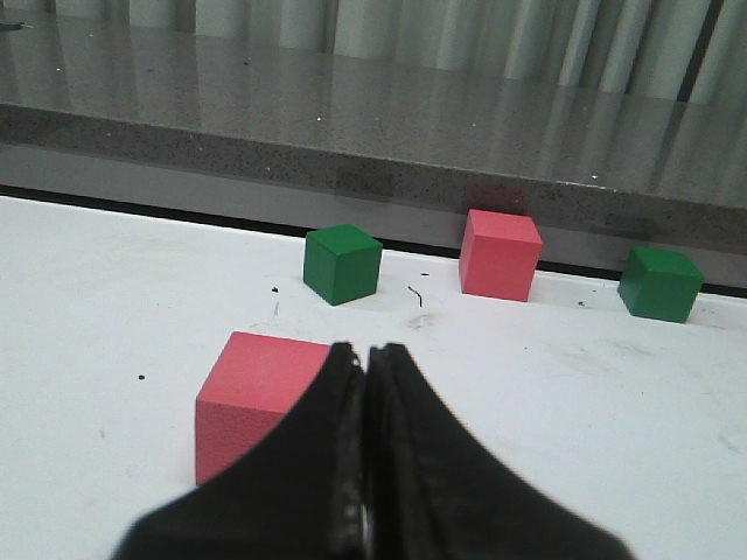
Q1. If the pink cube located at (258, 398) were pushed to the green cube located at (341, 264), would it move closer to the viewer or farther from the viewer?
A1. Farther.

Q2. If someone slid the grey ledge located at (351, 140) over to the green cube located at (341, 264), would it travel up or down in the frame?
A2. Down.

Q3. Picture-wise, does getting the green cube located at (341, 264) to the pink cube located at (258, 398) require moving it down or up?
A3. Down.

Q4. Compared with the pink cube located at (258, 398), is the grey ledge located at (351, 140) farther from the camera or closer to it?
A4. Farther.

Q5. Compared with 0.1 meters, is the green cube located at (341, 264) narrower?
A5. Yes.

